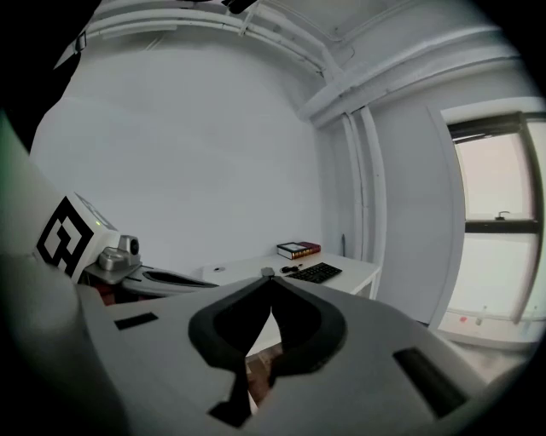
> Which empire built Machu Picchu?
The Inca Empire
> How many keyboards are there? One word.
One
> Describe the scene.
A wide-angle view from a gripper shows a pale room with white walls and pipes running along the top. A white desk in the corner holds a dark keyboard and what looks like a small stack of books or boxes. A dark-framed window is on the right, and part of a device with a black-and-white marker is on the left.
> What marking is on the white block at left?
It has a black-and-white square marker pattern, like a fiducial tag.
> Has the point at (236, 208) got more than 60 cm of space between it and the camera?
yes
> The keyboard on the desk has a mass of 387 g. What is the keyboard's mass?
The keyboard's mass is 387 g.
